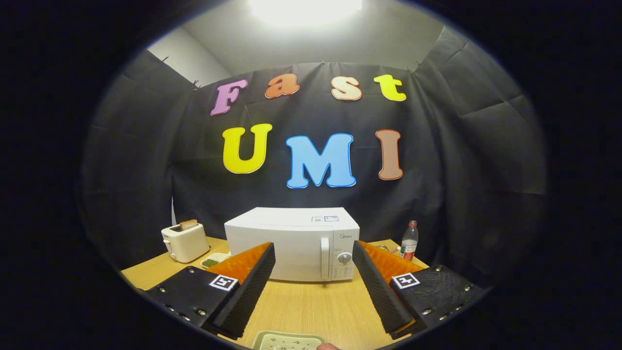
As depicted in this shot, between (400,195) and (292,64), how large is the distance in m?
1.18

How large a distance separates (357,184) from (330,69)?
88.0 cm

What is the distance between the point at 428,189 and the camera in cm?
67.0

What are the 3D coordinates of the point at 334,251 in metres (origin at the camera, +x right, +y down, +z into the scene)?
(0.052, 0.217, 0.393)

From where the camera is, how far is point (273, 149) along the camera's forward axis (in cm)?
79.4

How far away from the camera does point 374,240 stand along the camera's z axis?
2.407 ft

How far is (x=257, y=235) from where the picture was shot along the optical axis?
39.6cm

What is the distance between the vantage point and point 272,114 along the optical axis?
805 mm

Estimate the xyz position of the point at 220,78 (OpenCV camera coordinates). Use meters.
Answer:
(-1.368, -1.698, 1.488)

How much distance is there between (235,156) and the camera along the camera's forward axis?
801mm

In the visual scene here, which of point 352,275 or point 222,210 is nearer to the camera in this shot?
point 352,275

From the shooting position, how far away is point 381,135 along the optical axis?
0.74m

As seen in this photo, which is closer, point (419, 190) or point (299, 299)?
point (299, 299)

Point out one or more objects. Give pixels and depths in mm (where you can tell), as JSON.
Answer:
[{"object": "white microwave", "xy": [291, 245], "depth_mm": 395}, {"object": "pale plate", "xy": [286, 340]}, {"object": "cream toaster", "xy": [185, 241]}, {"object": "wooden table", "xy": [301, 306]}, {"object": "small white dish", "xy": [215, 258], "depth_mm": 518}, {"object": "clear bottle", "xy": [409, 240]}]

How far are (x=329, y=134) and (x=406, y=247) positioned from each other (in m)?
0.67

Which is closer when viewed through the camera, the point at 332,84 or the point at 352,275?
the point at 352,275

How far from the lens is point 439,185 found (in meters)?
0.65

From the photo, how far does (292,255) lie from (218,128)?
0.92 m
